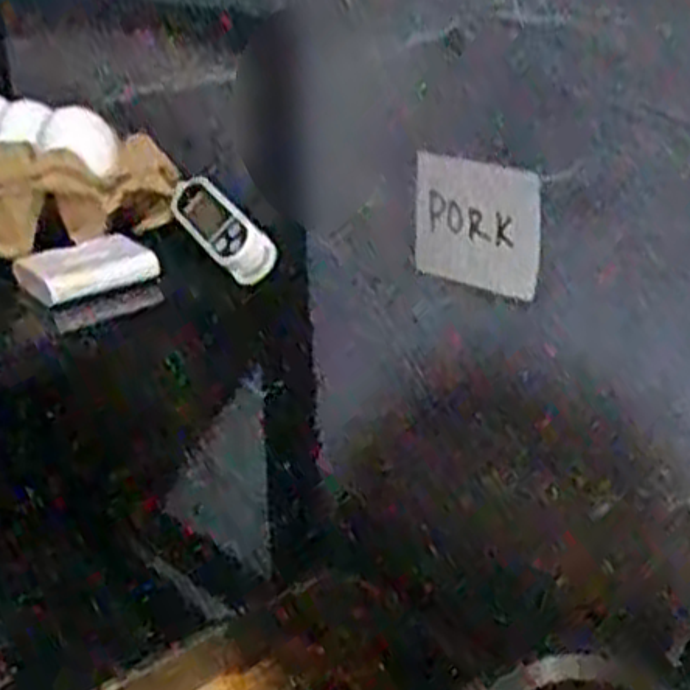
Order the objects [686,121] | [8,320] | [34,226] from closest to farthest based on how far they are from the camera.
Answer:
[686,121] → [8,320] → [34,226]

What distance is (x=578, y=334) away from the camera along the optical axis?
1.667ft

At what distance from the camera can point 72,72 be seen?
65.8cm

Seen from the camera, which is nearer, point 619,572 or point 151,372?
point 619,572

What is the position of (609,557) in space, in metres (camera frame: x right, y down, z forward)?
(0.118, 0.095, 0.507)

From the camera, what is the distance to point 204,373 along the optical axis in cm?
62.2

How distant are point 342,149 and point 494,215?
147 millimetres

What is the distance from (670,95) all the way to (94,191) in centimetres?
30.9

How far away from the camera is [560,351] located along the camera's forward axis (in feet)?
1.696

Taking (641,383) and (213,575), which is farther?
(213,575)

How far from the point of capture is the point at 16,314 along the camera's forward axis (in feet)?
1.805

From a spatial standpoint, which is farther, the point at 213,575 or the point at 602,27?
the point at 213,575

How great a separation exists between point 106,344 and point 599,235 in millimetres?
247

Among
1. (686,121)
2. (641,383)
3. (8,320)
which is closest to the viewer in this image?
(686,121)

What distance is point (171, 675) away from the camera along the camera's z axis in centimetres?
62.6

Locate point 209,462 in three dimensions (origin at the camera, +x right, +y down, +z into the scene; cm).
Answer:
(-7.4, 6.4, 63.8)

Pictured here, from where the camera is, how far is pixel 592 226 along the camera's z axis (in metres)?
0.490

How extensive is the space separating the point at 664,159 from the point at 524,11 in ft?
0.273

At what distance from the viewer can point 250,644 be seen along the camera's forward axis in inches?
25.27

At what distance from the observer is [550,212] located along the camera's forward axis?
497mm

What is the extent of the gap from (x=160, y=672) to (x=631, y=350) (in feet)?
1.024

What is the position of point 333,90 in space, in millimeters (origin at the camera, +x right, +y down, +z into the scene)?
(-6, -135, 626)

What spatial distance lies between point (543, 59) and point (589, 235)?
0.247 ft
